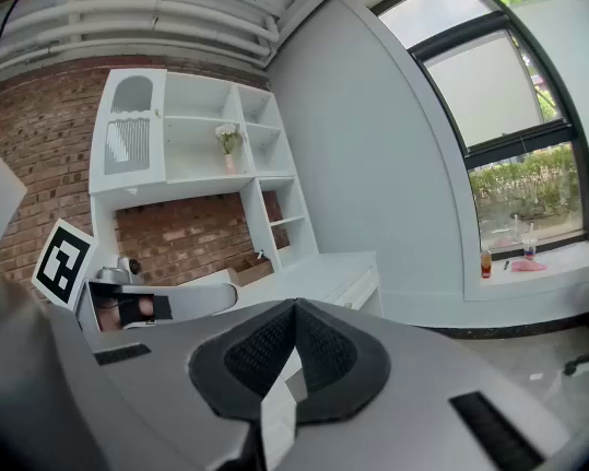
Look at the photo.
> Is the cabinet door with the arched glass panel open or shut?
Shut
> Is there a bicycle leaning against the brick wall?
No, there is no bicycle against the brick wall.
> How far is the point seen at (x=357, y=287) from me, looking through this camera? Round it. Don't use digits.
Sixty-two centimetres.
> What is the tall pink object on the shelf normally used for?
Holding flowers
